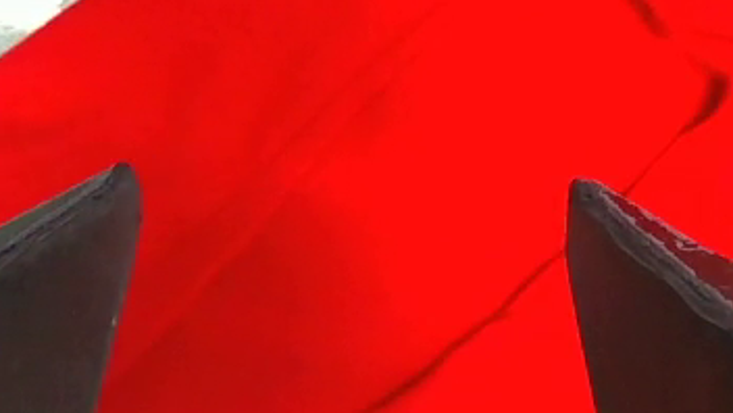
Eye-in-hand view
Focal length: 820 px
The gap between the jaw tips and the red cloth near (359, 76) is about 16.6 centimeters.
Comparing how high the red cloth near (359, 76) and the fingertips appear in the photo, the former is higher.
